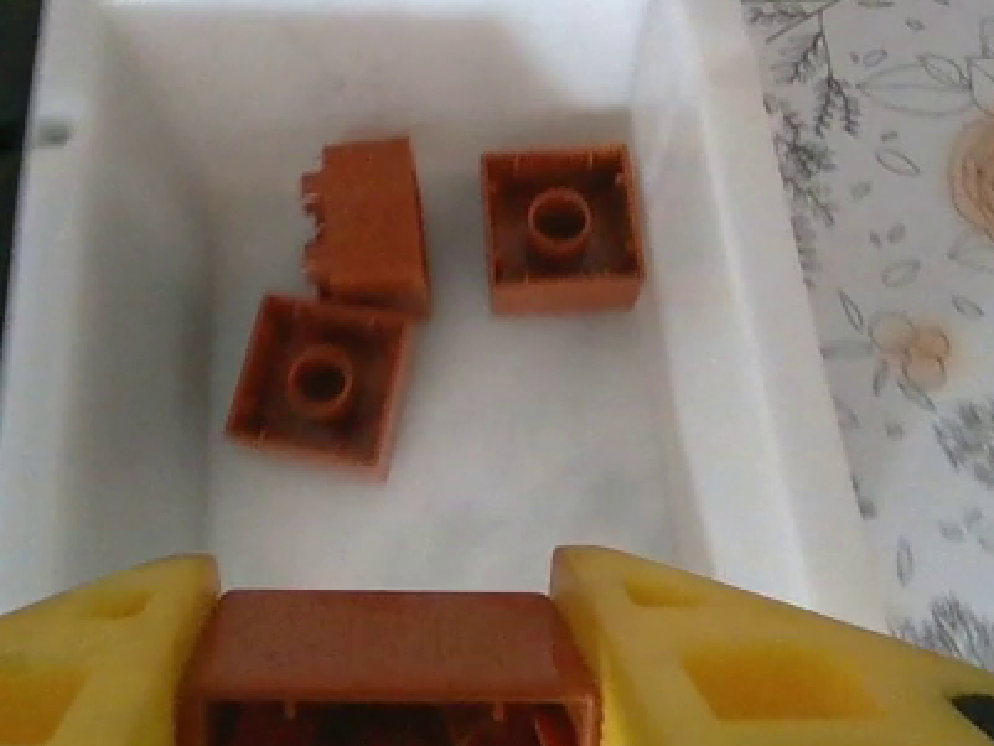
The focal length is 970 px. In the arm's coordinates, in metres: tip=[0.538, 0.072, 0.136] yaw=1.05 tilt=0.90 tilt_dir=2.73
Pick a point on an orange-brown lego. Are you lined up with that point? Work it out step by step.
Orange-brown lego: pixel (387, 672)
Spot straight below the gripper: (386, 601)
Gap right in the picture ≈ 0.002 m
Gap up in the picture ≈ -0.007 m
Picture right, in the arm's axes = (cos(yaw), sin(yaw)) = (cos(1.05), sin(1.05)) = (0.498, 0.867)
Picture up, in the arm's axes = (-sin(yaw), cos(yaw)) = (-0.867, 0.498)
Move = gap right · picture right + gap up · picture up = 0.002 · (0.498, 0.867) + (-0.007) · (-0.867, 0.498) = (0.007, -0.002) m
Goal = tip + move = (0.538, 0.072) + (0.007, -0.002) = (0.545, 0.070) m
Length of the move = √(0.007² + (-0.002)²) = 0.007 m
Lined up (within 0.02 m)? 0.007 < 0.02, so yes
